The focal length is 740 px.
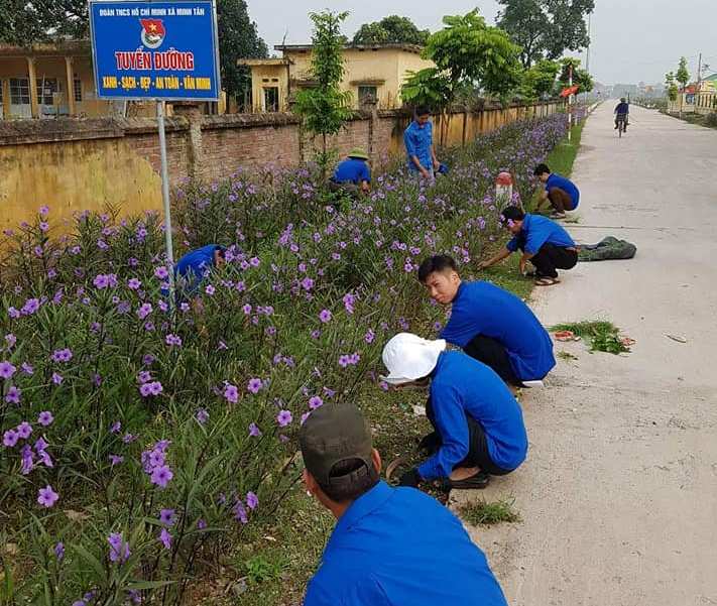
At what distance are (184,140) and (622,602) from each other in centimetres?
761

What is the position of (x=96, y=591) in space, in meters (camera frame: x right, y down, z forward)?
(-0.73, 0.81, 2.07)

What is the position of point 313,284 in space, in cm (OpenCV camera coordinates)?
(-30, -12, 493)

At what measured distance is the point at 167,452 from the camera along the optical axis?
301 centimetres

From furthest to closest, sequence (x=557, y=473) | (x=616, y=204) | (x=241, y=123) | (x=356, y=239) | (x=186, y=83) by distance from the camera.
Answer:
(x=616, y=204) → (x=241, y=123) → (x=356, y=239) → (x=186, y=83) → (x=557, y=473)

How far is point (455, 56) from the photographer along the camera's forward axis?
53.4 feet

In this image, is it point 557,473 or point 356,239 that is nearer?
point 557,473

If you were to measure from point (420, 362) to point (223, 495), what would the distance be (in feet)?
3.51

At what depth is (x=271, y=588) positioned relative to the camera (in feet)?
9.50

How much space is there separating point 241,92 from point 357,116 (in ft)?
77.7

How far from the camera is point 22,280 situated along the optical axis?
512 centimetres

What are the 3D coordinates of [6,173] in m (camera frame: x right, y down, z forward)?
(-2.95, -1.08, 6.21)

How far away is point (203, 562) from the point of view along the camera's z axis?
9.37 ft

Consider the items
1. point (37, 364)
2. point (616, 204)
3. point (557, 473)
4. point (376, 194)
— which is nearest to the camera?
point (37, 364)

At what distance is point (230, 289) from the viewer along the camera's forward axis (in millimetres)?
4160

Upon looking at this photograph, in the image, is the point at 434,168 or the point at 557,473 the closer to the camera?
the point at 557,473

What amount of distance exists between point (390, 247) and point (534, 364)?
1.97 metres

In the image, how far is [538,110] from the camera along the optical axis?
4522 centimetres

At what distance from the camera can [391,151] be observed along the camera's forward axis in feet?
54.3

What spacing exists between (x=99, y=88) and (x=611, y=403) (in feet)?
13.3

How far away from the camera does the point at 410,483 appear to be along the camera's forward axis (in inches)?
142

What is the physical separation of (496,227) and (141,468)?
6502 mm

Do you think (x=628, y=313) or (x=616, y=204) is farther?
(x=616, y=204)
